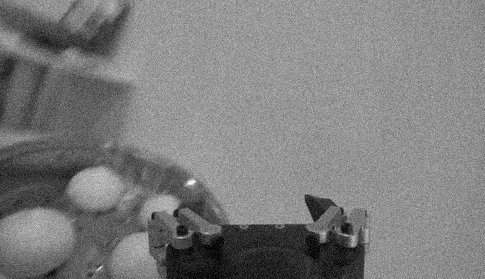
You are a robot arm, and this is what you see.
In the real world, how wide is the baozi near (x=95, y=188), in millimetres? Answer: ~74 mm
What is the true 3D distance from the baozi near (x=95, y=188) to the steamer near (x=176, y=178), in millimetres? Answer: ~126 mm
